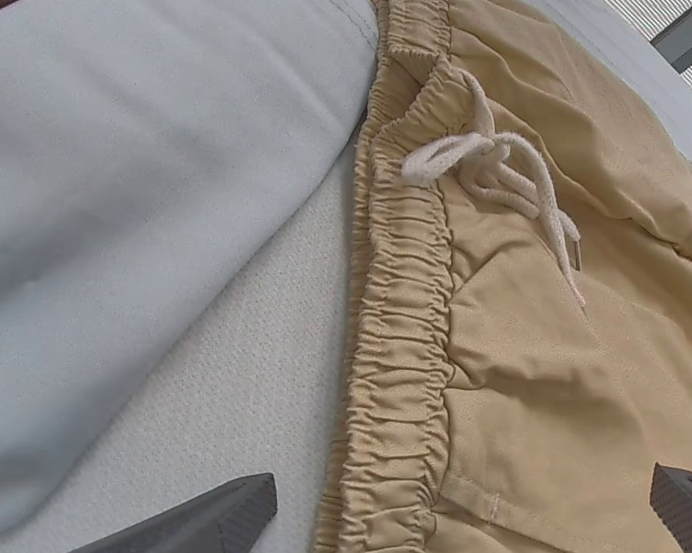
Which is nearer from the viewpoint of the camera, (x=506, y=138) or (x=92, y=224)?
(x=92, y=224)

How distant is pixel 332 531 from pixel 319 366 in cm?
4.6

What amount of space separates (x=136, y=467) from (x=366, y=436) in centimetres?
5.8

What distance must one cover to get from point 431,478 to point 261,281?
76mm

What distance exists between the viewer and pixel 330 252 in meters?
0.139

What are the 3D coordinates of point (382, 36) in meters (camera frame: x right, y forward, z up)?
(0.012, 0.163, 0.105)

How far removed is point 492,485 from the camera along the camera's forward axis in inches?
4.48

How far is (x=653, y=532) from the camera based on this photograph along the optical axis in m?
0.134

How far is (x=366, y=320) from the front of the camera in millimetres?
122

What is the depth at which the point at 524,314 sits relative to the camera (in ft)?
0.452

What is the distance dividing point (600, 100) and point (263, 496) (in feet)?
0.941

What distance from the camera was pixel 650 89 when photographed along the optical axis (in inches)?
19.34

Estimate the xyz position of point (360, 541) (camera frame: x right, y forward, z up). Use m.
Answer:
(0.001, 0.095, -0.068)

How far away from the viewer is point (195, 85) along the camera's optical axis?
4.27 inches

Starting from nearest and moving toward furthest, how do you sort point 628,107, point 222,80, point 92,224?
point 92,224, point 222,80, point 628,107

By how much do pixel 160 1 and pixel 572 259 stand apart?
8.04 inches

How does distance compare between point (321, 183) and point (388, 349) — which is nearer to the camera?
point (388, 349)

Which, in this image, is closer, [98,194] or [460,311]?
[98,194]

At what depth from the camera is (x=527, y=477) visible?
12.1 cm

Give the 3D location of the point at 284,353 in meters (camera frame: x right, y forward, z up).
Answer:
(-0.018, 0.119, -0.022)

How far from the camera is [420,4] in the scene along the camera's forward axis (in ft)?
0.542

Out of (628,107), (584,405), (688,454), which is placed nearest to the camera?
(584,405)
